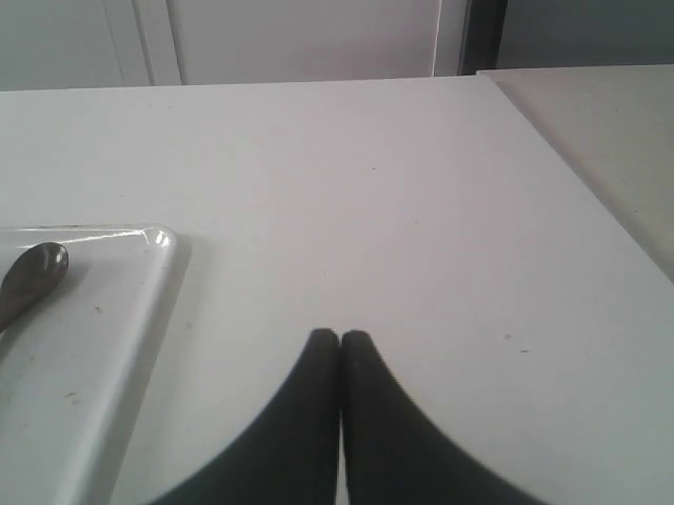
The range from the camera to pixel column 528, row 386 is 287 mm.
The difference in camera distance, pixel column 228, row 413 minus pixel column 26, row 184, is -176 mm.
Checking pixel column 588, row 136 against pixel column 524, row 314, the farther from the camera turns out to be pixel column 588, row 136.
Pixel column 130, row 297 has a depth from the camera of 344 mm.
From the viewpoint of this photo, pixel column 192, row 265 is 369 mm away.
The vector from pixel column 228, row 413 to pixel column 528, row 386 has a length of 163 mm.
